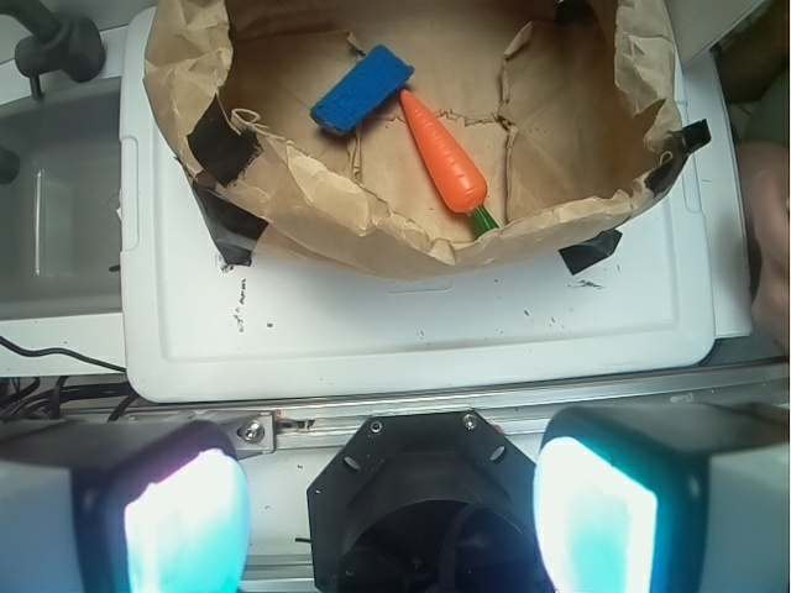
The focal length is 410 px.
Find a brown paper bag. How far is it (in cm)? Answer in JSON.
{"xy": [561, 110], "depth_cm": 27.5}
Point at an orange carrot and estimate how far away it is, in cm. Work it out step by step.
Position in the image: (457, 178)
Opposite edges: (429, 171), (463, 151)
Size in the image = √((463 - 429)² + (171 - 151)²) = 39 px
Real size ≈ 2.5 cm
Distance from the camera = focal length × real size / size in the image = 410 × 2.5 / 39 = 26.3 cm
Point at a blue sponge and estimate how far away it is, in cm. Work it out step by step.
Position in the image: (380, 73)
Opposite edges: (346, 75), (375, 107)
Size in the image = √((375 - 346)² + (107 - 75)²) = 43 px
Real size ≈ 2.8 cm
Distance from the camera = focal length × real size / size in the image = 410 × 2.8 / 43 = 26.7 cm
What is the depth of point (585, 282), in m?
0.279
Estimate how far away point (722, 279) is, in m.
0.278
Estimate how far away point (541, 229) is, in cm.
17.5
